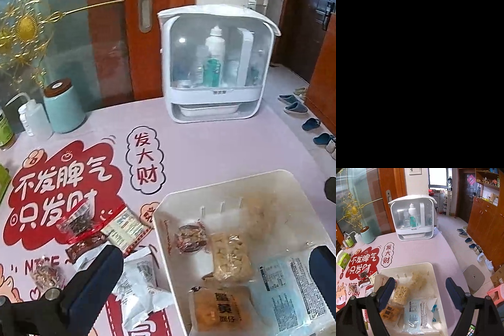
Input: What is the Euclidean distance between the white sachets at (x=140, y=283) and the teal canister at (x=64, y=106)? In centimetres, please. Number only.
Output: 49.0
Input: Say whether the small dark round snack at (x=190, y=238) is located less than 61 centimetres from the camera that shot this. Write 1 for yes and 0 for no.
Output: 1
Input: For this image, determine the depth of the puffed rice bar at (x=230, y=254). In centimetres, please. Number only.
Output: 29.8
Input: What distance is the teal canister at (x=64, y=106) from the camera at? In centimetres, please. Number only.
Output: 55.0
